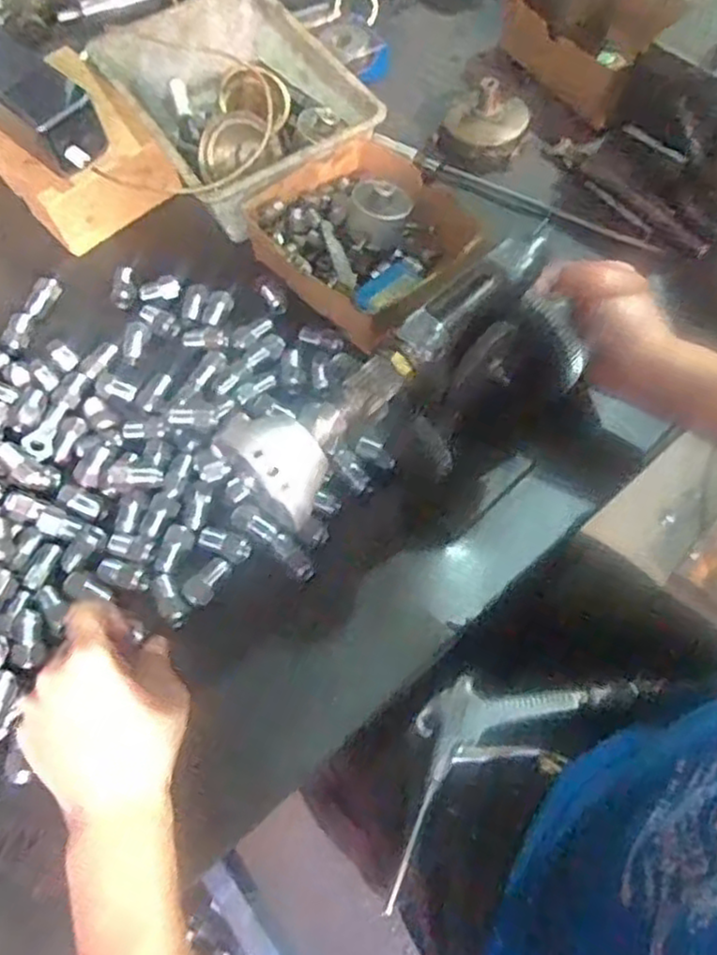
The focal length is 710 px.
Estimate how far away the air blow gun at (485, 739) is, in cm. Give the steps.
Edge pixels: (384, 909), (659, 682)
Actual size ≈ 27.1 cm
Apparent size = √((659 − 384)² + (909 − 682)²) = 357 px
Depth = focal length × actual size ÷ apparent size = 710 × 27.1 ÷ 357 = 53.9 cm
